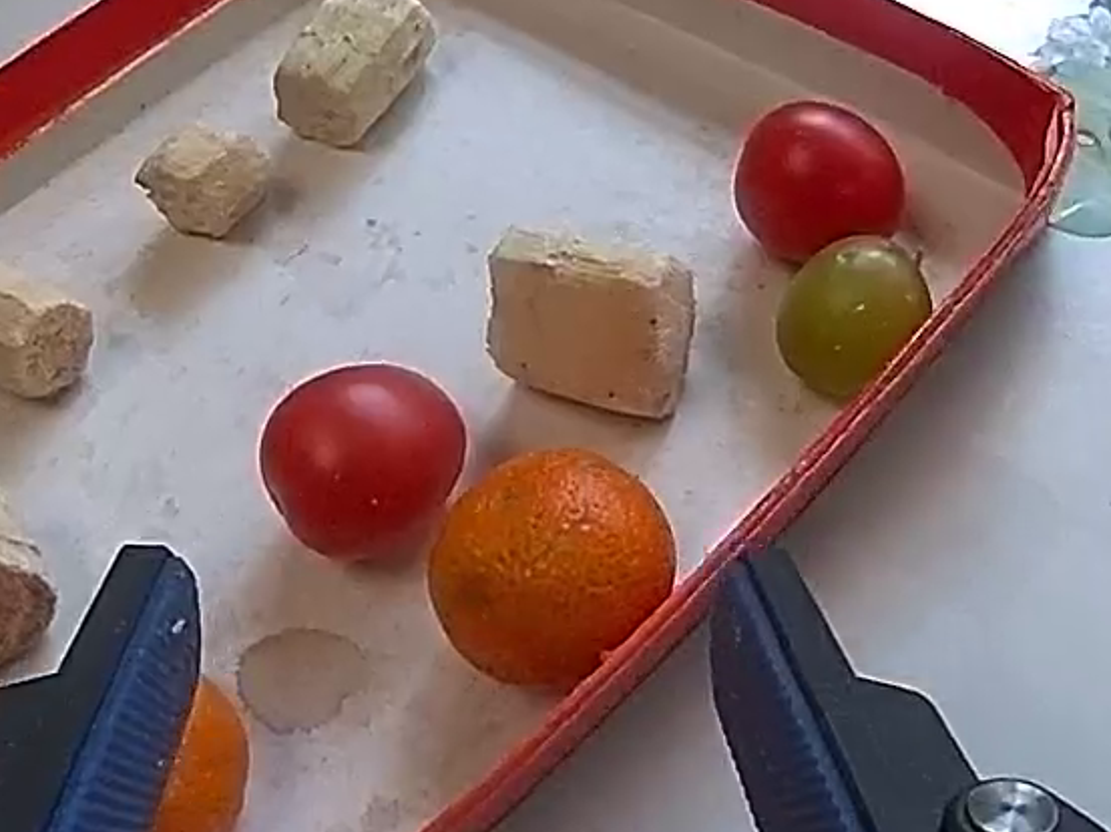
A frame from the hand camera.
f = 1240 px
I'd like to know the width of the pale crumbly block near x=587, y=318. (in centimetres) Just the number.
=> 3.5
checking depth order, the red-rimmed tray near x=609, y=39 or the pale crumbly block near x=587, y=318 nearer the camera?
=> pale crumbly block
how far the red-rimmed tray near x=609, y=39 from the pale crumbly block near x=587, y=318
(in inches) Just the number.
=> 4.3
